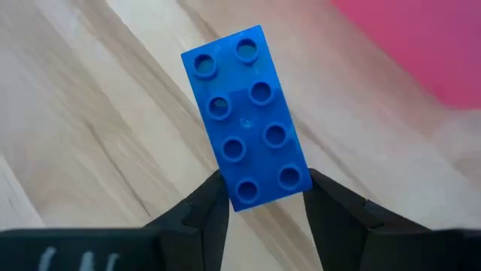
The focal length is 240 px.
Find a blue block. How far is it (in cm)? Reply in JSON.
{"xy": [229, 65], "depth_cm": 9.3}
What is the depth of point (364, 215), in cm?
6.4
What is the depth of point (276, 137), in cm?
9.2
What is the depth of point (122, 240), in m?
0.035
